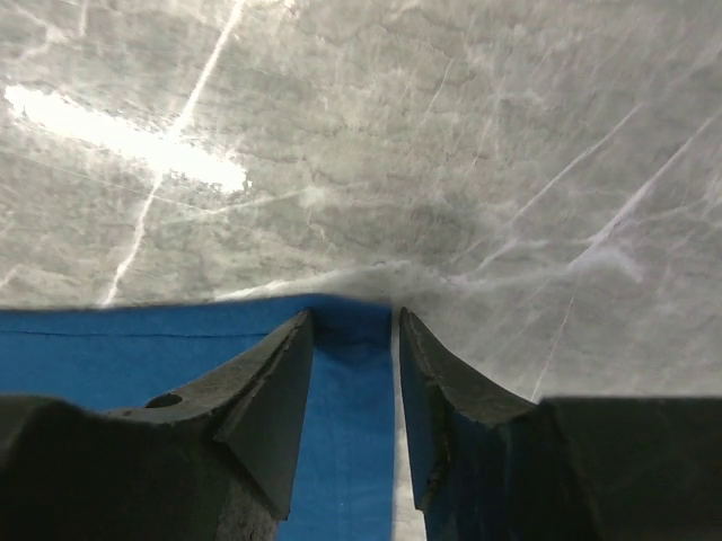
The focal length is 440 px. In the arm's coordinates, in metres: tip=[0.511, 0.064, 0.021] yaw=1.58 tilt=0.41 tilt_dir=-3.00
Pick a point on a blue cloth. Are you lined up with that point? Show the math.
Blue cloth: at (106, 360)
Spot straight below the gripper: (355, 319)
Gap right in the image ≈ -0.095 m
Gap up in the image ≈ -0.022 m
Image right, in the arm's axes = (cos(yaw), sin(yaw)) = (cos(1.58), sin(1.58)) = (-0.009, 1.000)
Image up, in the arm's axes = (-sin(yaw), cos(yaw)) = (-1.000, -0.009)
Move = gap right × image right + gap up × image up = -0.095 × (-0.009, 1.000) + (-0.022) × (-1.000, -0.009) = (0.023, -0.095) m
Goal = tip + move = (0.511, 0.064) + (0.023, -0.095) = (0.534, -0.031) m
Length of the move = √(0.023² + (-0.095)²) = 0.098 m
Lined up (within 0.02 m)? 0.098 ≥ 0.02, so no
